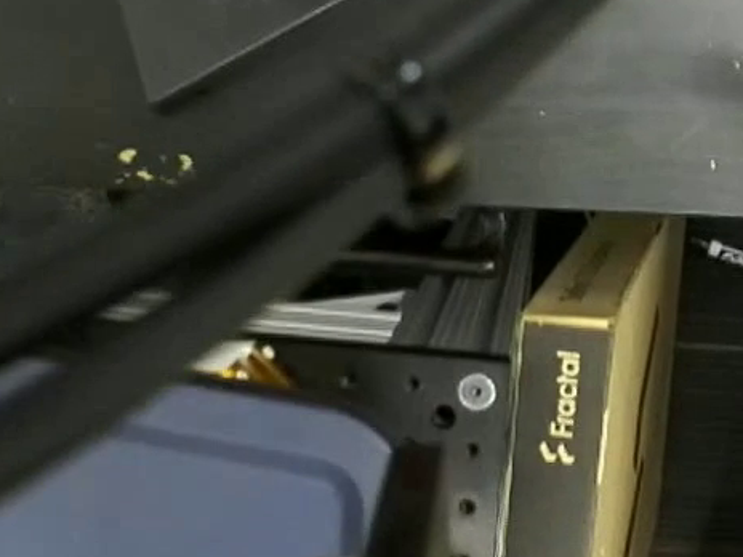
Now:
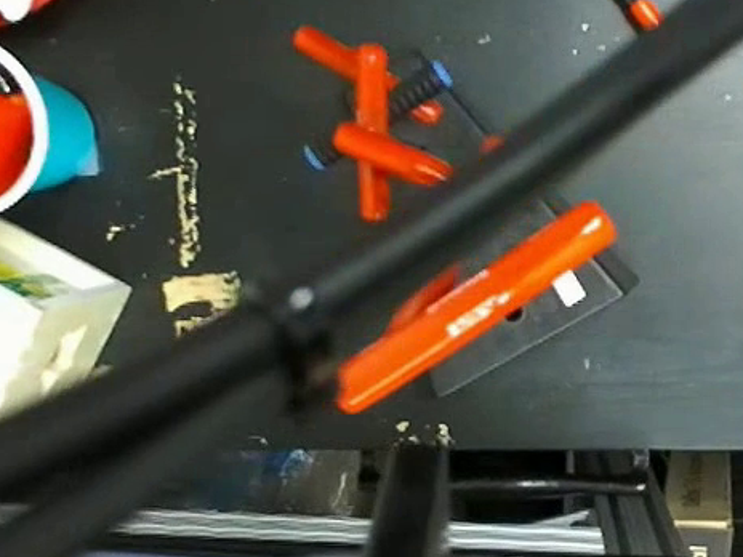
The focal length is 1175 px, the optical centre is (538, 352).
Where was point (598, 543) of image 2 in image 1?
[387, 330]
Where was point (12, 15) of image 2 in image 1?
out of view
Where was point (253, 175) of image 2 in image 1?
out of view
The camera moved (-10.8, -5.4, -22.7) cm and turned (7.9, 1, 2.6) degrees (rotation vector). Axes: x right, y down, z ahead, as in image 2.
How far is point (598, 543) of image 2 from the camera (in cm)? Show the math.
In image 1: (387, 330)
Lens distortion: small
Corrected for the turn = (387, 330) rotated by (-7.9, -1, -2.6) degrees = (368, 500)
Parallax in x = 368 - 598 = -230 px
Pixels from centre = 368 - 538 = -170 px
Depth = (focal length × move right - pixels from centre × move ahead) / parallax = (1175 × (-10.8) - (-170) × (-22.7)) / (-230) = (-12690 - 3859) / (-230) = -16549 / (-230) = 72.0 cm
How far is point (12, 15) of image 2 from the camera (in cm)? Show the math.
In image 1: out of view, so can't triangulate
Estimated depth ≈ 65.6 cm
